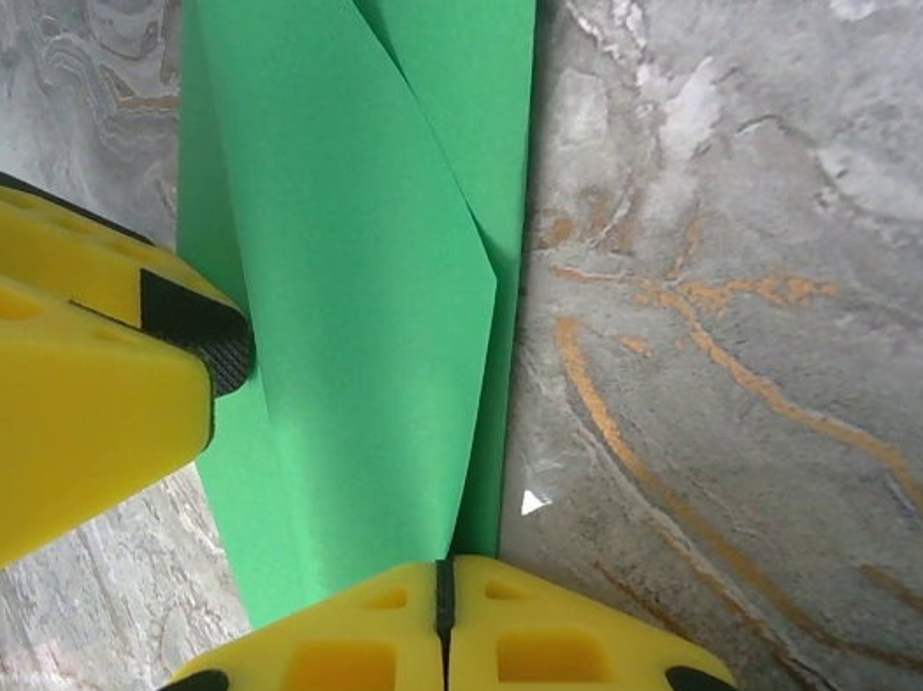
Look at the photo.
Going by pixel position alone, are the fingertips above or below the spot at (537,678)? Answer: Above
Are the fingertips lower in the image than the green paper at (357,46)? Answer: Yes
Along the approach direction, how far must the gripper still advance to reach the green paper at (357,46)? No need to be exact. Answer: 40 mm
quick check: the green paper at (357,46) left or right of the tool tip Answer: Left
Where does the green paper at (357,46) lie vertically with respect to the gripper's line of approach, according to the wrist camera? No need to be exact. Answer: 68 mm up
